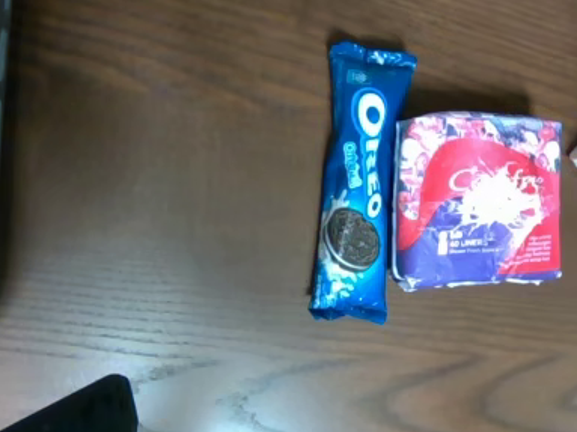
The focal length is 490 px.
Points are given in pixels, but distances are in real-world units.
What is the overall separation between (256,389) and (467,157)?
8.93 inches

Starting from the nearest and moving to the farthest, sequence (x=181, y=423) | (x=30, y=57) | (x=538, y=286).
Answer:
1. (x=30, y=57)
2. (x=181, y=423)
3. (x=538, y=286)

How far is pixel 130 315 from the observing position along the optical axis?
0.35m

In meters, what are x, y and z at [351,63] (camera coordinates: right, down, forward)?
(0.045, -0.105, 0.340)

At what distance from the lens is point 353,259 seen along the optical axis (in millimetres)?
342

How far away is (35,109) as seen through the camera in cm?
32.8

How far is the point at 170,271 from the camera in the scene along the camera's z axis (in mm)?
349

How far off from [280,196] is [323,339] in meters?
0.11

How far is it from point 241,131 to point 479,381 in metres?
0.29

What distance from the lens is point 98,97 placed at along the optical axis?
333 mm

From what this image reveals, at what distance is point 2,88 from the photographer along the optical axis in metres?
0.32

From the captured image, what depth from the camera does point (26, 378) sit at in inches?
13.27

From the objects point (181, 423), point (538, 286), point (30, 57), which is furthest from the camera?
point (538, 286)

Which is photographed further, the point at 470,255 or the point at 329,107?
the point at 329,107

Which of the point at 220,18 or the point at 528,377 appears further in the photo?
the point at 528,377

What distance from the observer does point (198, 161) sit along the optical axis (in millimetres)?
347

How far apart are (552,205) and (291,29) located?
0.23m

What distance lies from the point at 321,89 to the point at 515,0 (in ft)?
0.60

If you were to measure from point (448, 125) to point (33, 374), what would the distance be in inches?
12.46

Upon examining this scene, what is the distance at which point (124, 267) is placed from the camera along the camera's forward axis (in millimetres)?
343

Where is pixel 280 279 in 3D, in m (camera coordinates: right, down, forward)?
(-0.004, 0.047, 0.363)

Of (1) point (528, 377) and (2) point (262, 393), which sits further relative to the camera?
(1) point (528, 377)

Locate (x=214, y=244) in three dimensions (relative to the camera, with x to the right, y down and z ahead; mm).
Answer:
(-50, 20, 353)
